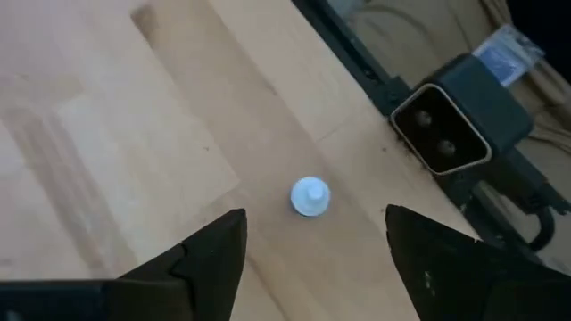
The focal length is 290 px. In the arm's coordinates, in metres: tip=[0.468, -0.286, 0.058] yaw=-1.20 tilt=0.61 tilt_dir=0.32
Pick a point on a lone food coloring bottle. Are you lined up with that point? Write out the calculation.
Lone food coloring bottle: pixel (310, 196)
Going straight down, the gripper lands at: (309, 218)
Error right in the image ≈ -0.001 m
Error up in the image ≈ 0.008 m
Image right, in the arm's axes = (cos(yaw), sin(yaw)) = (cos(-1.20), sin(-1.20)) = (0.362, -0.932)
Image up, in the arm's axes = (-sin(yaw), cos(yaw)) = (0.932, 0.362)
Move = error right × image right + error up × image up = -0.001 × (0.362, -0.932) + 0.008 × (0.932, 0.362) = (0.007, 0.004) m
Goal = tip + move = (0.468, -0.286) + (0.007, 0.004) = (0.475, -0.282) m
Distance to move = √(0.007² + 0.004²) = 0.008 m
Lined up (within 0.02 m)? 0.008 < 0.02, so yes
